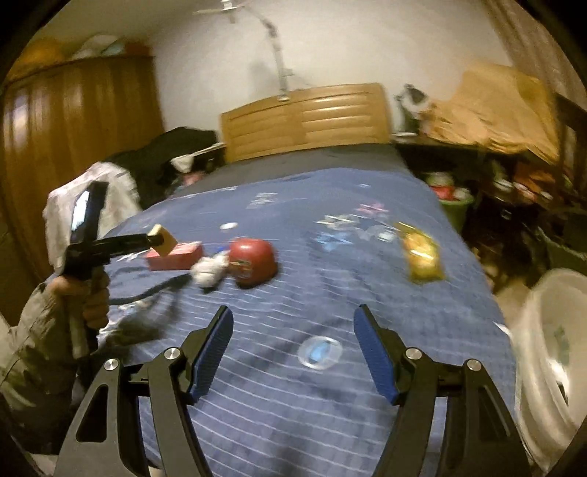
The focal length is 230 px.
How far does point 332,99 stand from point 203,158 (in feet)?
4.00

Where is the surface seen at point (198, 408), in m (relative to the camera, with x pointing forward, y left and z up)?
(0.157, 0.088, -0.147)

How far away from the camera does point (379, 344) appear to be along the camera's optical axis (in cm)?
7.9

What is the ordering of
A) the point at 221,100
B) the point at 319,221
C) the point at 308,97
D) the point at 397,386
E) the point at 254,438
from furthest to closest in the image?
the point at 221,100 → the point at 308,97 → the point at 319,221 → the point at 254,438 → the point at 397,386

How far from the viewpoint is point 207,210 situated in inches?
30.72

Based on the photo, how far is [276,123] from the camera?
175.5cm

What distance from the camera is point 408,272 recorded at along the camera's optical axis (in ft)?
0.87

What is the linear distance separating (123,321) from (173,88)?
2.69m

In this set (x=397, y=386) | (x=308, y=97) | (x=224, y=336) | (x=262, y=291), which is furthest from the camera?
(x=308, y=97)

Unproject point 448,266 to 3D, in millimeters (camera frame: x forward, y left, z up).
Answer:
(268, -223, -23)

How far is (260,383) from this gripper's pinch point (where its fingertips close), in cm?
10.2

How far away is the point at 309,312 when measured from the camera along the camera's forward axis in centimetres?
24.3

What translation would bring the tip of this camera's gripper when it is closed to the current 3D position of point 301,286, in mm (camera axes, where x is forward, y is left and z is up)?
(163, -9, -10)

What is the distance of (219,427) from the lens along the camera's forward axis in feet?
0.46

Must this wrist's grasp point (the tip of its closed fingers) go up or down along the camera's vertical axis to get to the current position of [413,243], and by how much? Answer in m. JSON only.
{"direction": "up", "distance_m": 0.046}

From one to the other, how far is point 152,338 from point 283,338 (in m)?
0.19

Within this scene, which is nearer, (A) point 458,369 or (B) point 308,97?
(A) point 458,369

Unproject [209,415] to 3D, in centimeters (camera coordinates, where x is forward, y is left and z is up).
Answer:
(15.2, 7.5, -14.8)

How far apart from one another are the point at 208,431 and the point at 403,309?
0.23 meters

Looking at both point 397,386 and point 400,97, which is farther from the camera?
point 400,97

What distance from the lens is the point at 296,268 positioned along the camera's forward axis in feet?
1.09

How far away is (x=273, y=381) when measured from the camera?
17.6 cm

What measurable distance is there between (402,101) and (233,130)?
1.55m

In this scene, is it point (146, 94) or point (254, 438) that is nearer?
point (254, 438)

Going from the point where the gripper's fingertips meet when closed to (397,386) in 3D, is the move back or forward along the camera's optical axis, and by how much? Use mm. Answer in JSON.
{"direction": "back", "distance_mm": 72}

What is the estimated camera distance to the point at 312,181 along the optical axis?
2.647 feet

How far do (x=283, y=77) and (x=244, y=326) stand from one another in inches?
81.13
